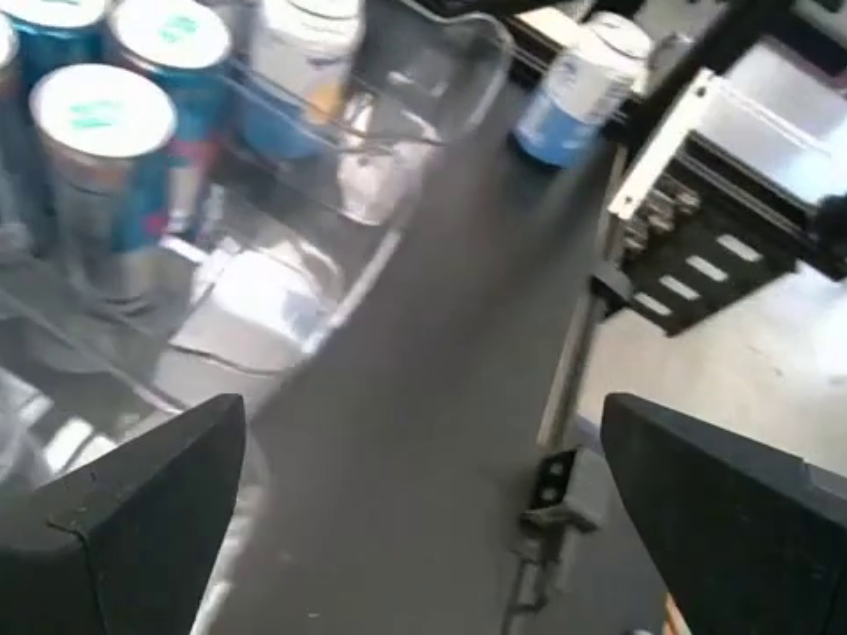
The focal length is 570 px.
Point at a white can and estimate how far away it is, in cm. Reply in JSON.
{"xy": [307, 34], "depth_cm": 35.1}
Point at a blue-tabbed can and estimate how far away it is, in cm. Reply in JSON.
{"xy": [172, 41], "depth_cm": 27.0}
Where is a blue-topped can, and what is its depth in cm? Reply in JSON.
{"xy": [57, 25], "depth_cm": 25.2}
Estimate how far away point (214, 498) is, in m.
0.097
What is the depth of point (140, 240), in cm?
28.9
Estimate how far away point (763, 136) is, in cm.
208.4
